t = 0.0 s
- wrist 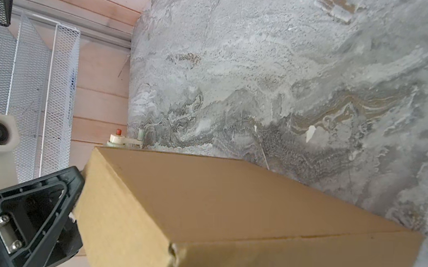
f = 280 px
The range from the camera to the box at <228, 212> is 118 mm.
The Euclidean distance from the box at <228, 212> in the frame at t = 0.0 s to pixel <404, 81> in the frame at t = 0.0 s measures 140 mm.
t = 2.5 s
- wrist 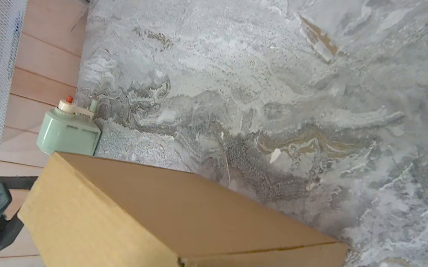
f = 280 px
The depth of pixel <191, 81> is 335 mm.
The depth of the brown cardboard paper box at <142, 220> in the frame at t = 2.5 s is 108 mm.
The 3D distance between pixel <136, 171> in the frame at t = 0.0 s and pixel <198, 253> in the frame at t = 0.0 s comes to 82 mm.
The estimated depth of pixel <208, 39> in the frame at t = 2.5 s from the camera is 330 mm.
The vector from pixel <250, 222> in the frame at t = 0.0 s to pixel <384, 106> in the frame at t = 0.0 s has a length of 133 mm.
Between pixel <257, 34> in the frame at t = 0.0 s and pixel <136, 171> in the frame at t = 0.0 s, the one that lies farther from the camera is pixel <257, 34> in the frame at t = 0.0 s.
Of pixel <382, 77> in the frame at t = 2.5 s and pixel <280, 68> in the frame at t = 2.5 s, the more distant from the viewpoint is pixel <280, 68> in the frame at t = 2.5 s.
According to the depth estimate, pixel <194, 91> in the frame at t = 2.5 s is 327 mm from the camera.
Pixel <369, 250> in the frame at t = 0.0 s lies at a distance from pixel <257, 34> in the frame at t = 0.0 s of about 223 mm.
